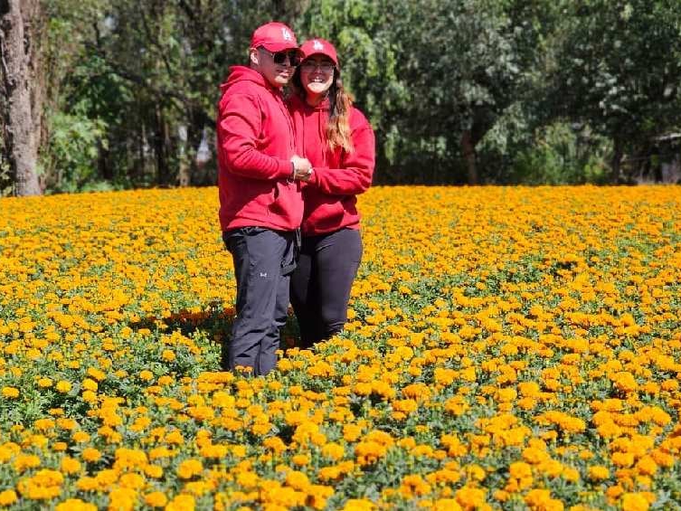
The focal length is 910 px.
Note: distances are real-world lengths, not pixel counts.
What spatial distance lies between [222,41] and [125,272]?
14799 millimetres

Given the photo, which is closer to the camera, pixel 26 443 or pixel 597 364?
pixel 26 443

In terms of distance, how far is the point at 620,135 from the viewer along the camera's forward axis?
2035cm

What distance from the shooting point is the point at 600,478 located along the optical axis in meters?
3.31

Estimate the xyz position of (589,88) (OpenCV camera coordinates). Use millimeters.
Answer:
(5394, -3630, 19767)

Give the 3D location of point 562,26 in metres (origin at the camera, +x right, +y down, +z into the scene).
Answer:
(5.01, -5.17, 20.59)

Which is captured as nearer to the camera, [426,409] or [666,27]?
[426,409]

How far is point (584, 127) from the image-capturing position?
71.6ft

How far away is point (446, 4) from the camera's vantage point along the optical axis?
19948 millimetres

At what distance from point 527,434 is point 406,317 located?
2110mm

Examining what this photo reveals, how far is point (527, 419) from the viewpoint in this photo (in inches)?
152

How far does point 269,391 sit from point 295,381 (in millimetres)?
182

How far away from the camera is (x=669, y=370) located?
458 cm

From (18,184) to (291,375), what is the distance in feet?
41.4

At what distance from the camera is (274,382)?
4.21 metres

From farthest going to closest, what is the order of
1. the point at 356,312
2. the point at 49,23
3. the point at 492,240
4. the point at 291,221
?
the point at 49,23, the point at 492,240, the point at 356,312, the point at 291,221

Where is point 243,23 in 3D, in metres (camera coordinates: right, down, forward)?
(-2.22, -5.32, 20.75)

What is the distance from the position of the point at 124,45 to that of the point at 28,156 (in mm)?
6783

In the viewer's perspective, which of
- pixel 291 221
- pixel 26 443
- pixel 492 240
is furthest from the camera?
pixel 492 240

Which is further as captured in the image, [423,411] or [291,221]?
[291,221]

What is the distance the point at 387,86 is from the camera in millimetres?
19888

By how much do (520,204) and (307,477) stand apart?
888cm

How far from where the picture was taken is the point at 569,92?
20.1 m
